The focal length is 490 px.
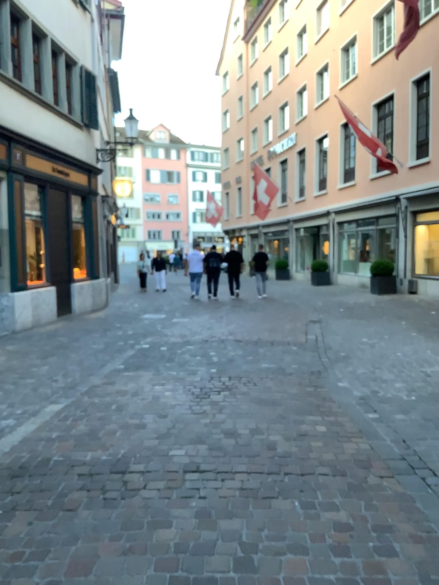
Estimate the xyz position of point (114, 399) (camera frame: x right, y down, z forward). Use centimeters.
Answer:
(-94, 103, 446)

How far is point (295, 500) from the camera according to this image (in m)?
2.63

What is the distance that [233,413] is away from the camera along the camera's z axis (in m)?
4.06

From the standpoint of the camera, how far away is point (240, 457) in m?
3.19

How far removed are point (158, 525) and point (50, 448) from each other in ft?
4.51

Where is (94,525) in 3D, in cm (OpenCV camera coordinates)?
(-61, 117, 239)

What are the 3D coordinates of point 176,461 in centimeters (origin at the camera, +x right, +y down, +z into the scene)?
(-27, 111, 312)

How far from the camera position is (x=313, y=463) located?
3111 mm

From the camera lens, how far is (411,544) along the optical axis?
7.46 feet

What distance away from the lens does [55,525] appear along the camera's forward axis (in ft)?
7.92

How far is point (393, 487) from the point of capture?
284 centimetres

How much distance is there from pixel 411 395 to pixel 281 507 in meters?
2.46

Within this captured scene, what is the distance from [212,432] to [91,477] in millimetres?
1007

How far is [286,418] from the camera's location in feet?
13.0

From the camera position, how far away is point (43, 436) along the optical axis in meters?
3.66
